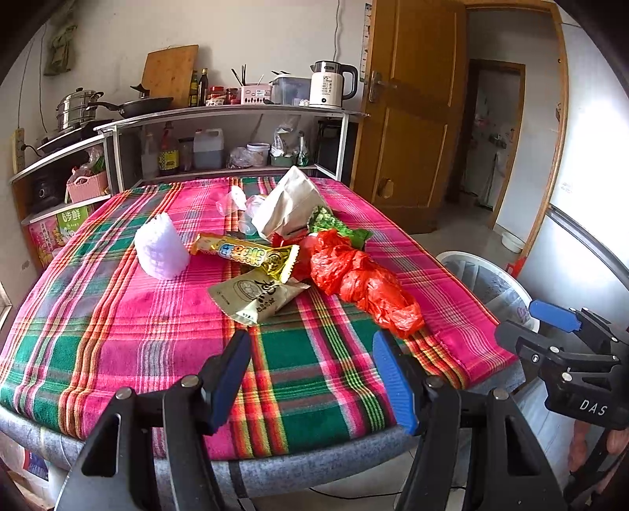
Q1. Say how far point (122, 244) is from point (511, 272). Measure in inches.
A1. ~59.0 in

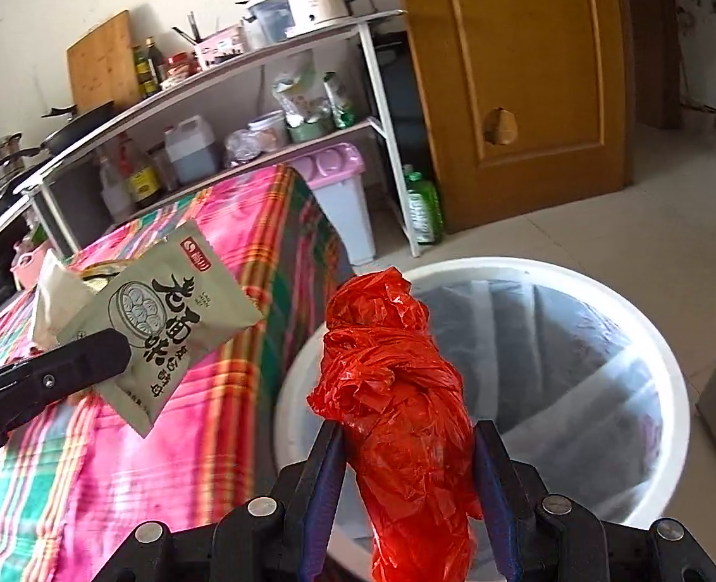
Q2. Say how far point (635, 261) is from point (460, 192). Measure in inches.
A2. ~23.1 in

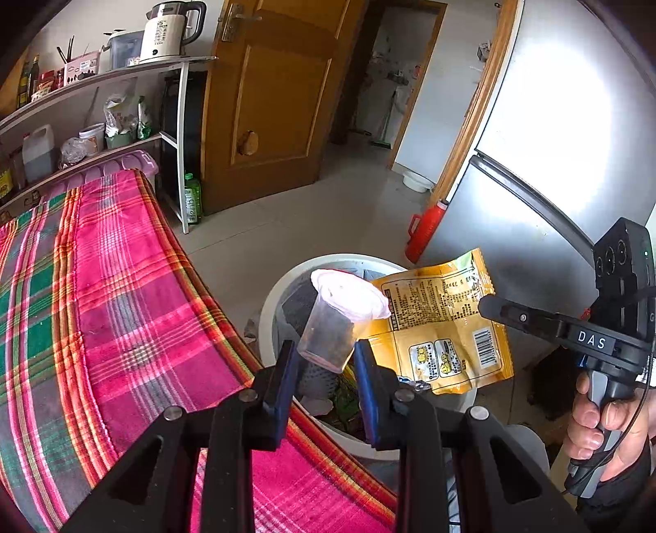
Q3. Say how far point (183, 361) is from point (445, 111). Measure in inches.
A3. ~96.6 in

